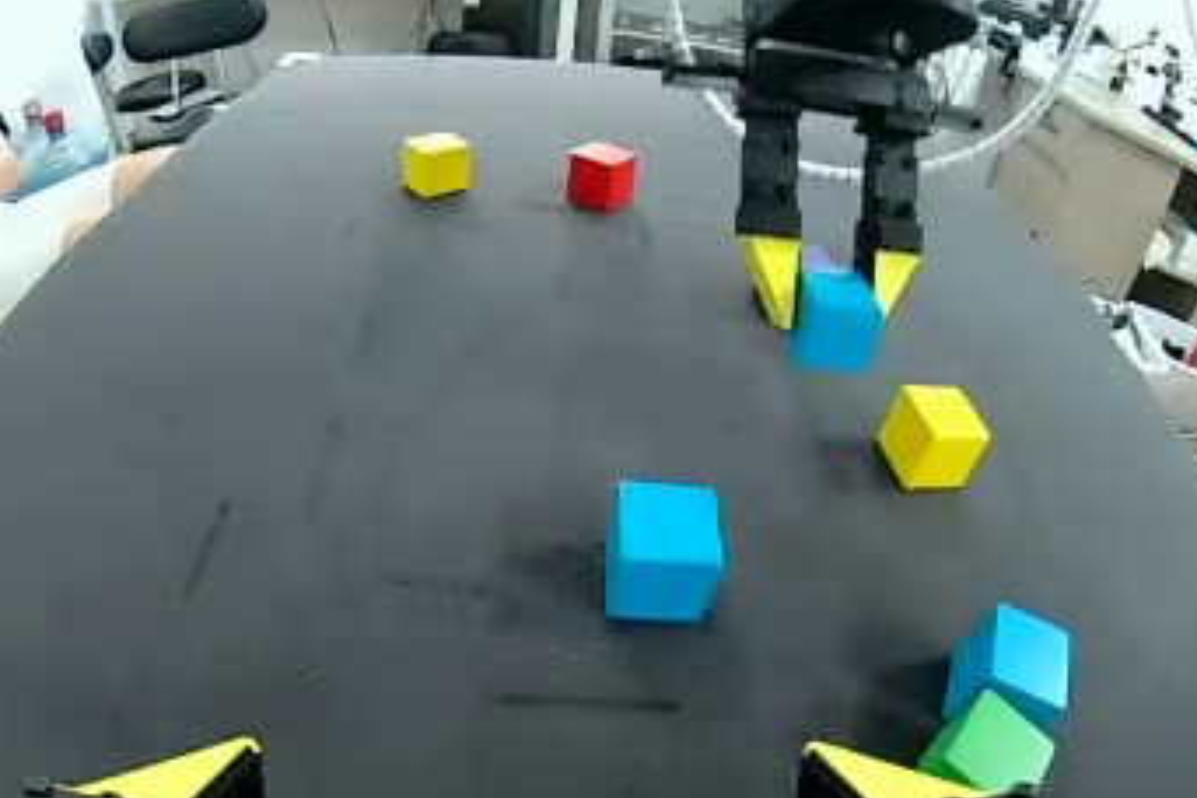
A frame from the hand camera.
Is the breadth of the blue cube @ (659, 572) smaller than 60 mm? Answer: Yes.
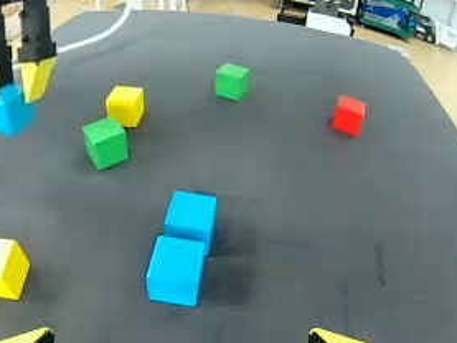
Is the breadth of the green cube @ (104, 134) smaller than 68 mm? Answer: Yes.
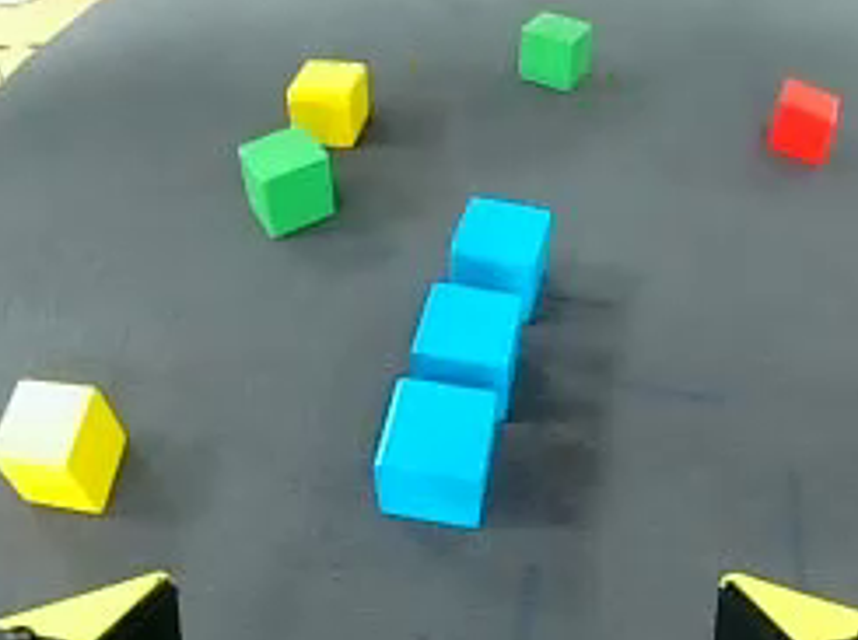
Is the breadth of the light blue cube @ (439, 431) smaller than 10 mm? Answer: No.
